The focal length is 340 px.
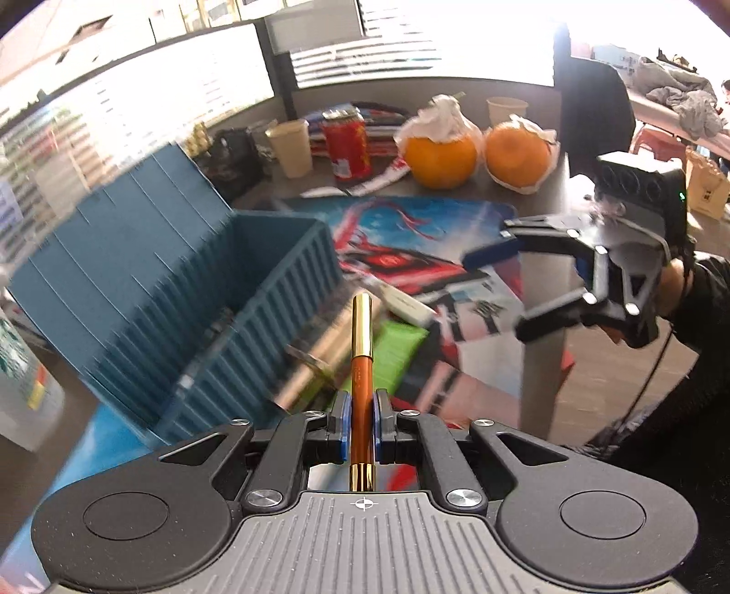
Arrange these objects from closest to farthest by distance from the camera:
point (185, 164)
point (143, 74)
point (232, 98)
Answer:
point (185, 164) < point (143, 74) < point (232, 98)

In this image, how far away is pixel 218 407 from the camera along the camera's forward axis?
0.651ft

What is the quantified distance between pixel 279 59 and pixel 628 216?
814 mm

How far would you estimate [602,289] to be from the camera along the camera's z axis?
0.558 ft

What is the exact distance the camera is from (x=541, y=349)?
262 millimetres

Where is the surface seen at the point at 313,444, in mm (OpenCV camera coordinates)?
(-17, 38, 96)

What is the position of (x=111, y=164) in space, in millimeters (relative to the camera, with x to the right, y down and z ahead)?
(-442, -261, 417)

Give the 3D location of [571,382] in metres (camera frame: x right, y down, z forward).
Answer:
(0.677, 0.220, 0.983)

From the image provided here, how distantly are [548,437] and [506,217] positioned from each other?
0.930 feet

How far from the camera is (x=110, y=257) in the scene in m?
0.21

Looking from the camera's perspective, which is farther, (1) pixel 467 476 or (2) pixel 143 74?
(2) pixel 143 74

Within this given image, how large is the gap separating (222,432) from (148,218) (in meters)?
0.25

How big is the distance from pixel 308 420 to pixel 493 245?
0.23m

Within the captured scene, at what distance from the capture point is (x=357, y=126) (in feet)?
1.50

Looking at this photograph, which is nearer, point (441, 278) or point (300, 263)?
point (300, 263)

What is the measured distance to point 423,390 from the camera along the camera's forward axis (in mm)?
255

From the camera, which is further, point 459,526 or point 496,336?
point 496,336

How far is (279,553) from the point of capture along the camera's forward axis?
4.4 cm

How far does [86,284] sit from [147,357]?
83mm

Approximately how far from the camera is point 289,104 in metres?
0.72

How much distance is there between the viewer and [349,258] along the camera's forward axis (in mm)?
382

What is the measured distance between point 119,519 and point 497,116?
0.65 m

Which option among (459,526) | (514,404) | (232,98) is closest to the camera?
(459,526)
